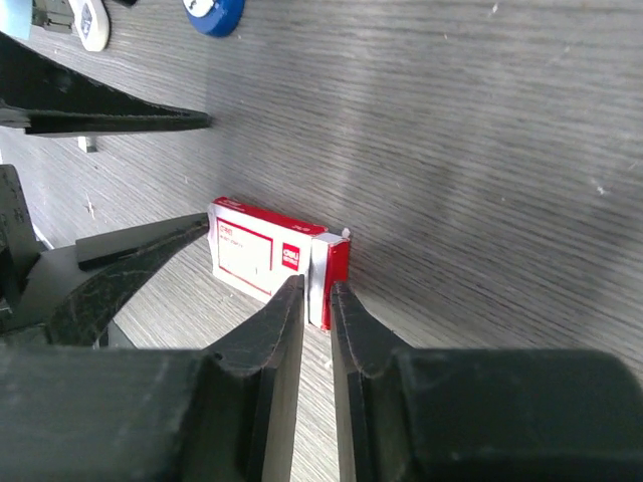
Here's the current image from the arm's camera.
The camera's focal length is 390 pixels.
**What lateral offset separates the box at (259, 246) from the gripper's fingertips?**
Something like 24 millimeters to the left.

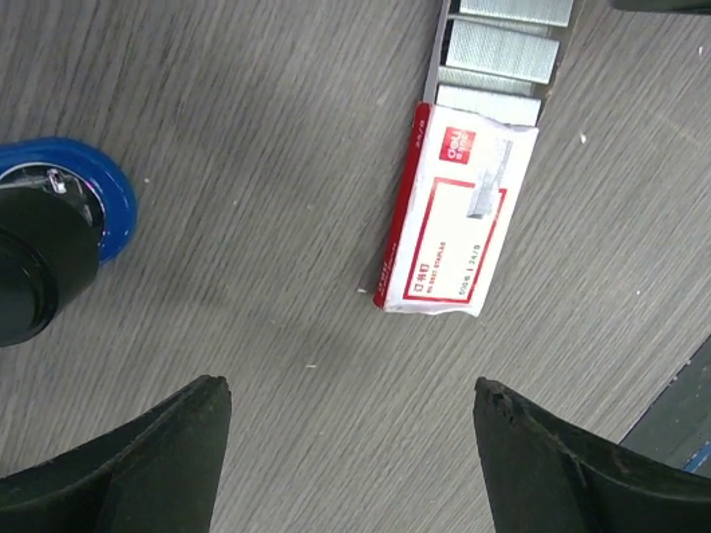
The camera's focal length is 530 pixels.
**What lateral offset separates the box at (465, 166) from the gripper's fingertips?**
Something like 36 millimeters to the right.

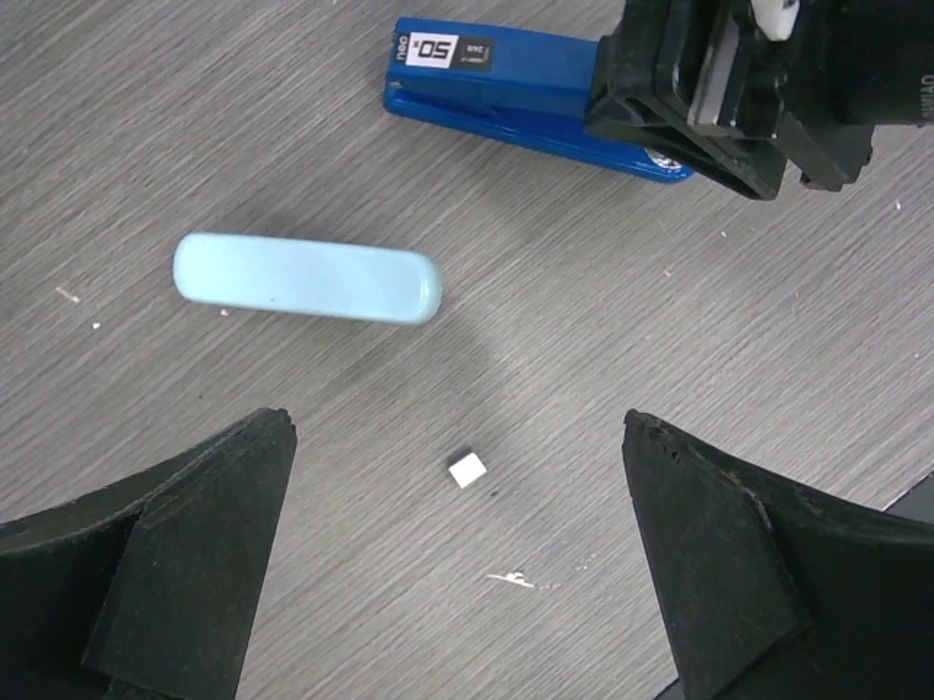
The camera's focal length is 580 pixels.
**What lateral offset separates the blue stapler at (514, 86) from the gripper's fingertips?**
Something like 22 millimeters to the right.

